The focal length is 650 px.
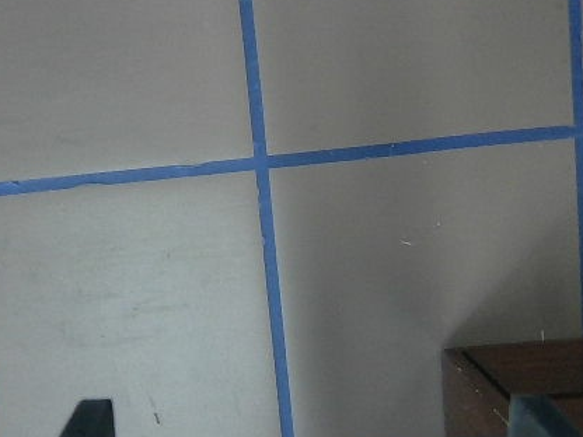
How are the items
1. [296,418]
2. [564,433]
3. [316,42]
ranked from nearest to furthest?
[564,433]
[316,42]
[296,418]

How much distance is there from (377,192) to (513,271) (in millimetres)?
118

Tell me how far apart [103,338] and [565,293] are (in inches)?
13.82

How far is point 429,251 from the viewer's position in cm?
48.9

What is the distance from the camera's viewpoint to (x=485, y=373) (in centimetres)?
45.5

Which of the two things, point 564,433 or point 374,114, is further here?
point 374,114

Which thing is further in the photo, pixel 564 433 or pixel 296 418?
pixel 296 418

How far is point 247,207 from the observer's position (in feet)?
1.585

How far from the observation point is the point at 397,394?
50.1 cm

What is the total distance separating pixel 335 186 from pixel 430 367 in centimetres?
15.7

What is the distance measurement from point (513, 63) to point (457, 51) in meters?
0.041

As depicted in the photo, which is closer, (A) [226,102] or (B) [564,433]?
(B) [564,433]

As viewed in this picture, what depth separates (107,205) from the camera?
48.1 centimetres

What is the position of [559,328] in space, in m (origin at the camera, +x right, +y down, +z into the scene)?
(0.201, 0.083, 0.497)

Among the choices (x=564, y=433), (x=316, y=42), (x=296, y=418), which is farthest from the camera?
(x=296, y=418)

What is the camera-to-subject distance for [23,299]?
487mm

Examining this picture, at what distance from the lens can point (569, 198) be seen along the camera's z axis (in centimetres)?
48.6

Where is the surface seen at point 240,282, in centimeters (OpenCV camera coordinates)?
(-3.9, 4.8, 48.9)

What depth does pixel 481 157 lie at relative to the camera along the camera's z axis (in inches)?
19.00

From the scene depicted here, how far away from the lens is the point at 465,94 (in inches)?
18.78

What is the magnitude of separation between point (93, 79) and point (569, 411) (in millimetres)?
386

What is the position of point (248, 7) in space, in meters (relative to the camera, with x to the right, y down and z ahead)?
(-0.031, -0.152, 0.468)

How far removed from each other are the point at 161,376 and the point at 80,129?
197mm
